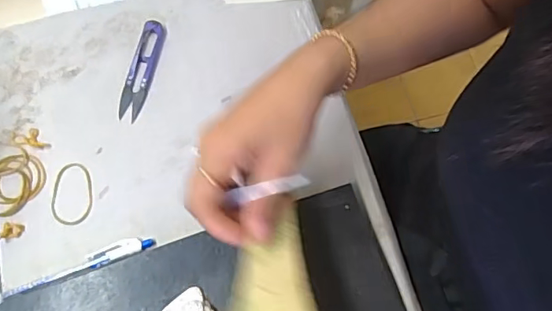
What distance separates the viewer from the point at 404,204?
19.77 inches

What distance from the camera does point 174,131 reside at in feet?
1.53

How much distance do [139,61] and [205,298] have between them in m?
0.23

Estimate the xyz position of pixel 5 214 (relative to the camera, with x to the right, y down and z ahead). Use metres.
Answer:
(-0.236, 0.051, 0.441)

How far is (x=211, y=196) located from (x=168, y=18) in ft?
0.83

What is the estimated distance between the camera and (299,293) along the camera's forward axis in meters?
0.32

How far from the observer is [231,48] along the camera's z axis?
49.8 centimetres

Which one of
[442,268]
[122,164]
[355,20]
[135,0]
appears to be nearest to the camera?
[355,20]

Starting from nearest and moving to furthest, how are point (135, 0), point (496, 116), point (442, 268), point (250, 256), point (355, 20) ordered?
point (496, 116) < point (250, 256) < point (355, 20) < point (442, 268) < point (135, 0)

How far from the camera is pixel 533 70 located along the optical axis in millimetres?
229

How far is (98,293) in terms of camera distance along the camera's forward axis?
405 mm

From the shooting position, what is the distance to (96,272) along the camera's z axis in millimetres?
409

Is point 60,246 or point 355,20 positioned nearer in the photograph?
point 355,20

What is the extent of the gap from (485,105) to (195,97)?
29.1 cm

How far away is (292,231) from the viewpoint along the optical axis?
0.35m

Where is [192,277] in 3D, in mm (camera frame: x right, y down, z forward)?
(-68, 99, 413)

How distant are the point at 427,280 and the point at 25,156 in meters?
0.37

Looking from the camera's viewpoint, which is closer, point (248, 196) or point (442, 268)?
point (248, 196)

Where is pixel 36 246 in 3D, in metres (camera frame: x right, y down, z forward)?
(-0.204, 0.078, 0.432)

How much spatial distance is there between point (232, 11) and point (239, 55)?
0.158ft

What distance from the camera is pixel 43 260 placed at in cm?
42.9

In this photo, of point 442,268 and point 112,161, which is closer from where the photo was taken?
point 442,268

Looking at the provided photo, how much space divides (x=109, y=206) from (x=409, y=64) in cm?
28.1
